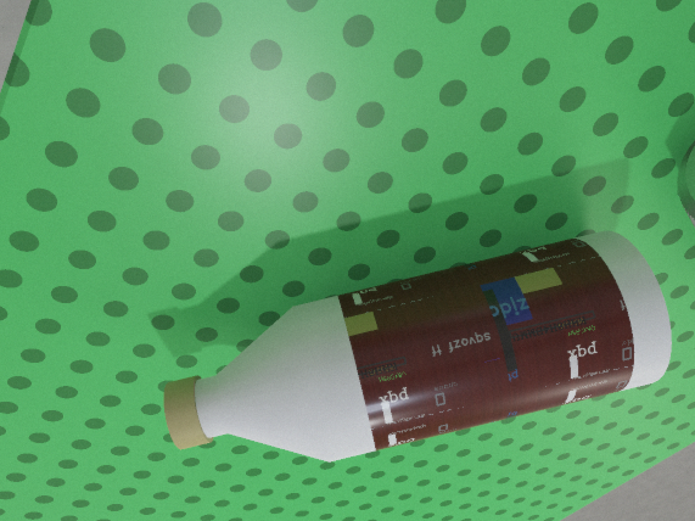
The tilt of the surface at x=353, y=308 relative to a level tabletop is 78°.
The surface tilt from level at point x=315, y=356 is 70°.
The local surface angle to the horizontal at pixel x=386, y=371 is 49°.
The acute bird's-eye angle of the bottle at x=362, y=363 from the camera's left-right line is 8°.
